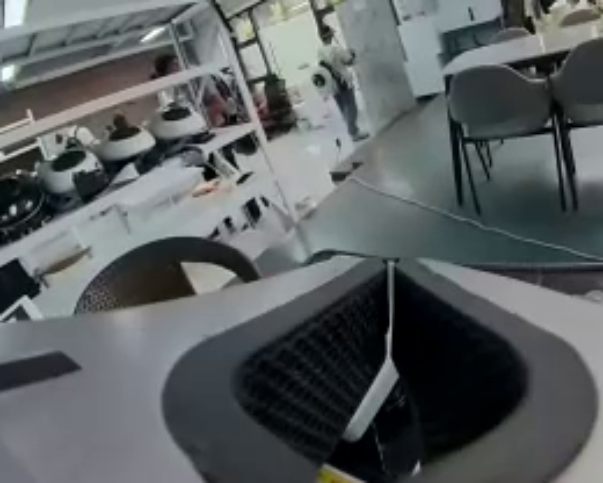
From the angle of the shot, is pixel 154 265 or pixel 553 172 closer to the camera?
pixel 154 265

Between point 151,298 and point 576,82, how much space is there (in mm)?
1658

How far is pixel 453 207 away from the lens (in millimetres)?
1838

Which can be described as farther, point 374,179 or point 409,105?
point 409,105

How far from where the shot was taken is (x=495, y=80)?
111.3cm

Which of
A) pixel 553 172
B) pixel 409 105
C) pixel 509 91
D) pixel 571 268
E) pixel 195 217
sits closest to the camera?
pixel 571 268

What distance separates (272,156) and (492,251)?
1467mm

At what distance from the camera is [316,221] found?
8.001 feet

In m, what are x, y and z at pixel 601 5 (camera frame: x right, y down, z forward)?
(1.341, -0.942, 0.941)

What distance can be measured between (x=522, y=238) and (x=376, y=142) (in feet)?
7.36

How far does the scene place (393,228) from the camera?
6.393 feet

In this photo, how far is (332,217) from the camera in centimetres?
239.5

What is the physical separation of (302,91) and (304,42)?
0.89m

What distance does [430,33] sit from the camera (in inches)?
139.27

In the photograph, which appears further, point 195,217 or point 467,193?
point 195,217

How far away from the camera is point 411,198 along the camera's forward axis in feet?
7.00

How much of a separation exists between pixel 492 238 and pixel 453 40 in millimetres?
3481

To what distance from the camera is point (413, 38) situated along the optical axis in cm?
370.8

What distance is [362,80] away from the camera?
4478mm

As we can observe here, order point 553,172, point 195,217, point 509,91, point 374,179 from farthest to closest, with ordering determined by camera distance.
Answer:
point 374,179, point 195,217, point 553,172, point 509,91

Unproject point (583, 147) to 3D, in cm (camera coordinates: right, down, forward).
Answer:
(169.4, -43.4, 166.5)

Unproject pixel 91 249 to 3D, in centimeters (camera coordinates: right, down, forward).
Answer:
(-136.3, 13.2, 235.4)

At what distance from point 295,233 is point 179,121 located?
100.1 centimetres
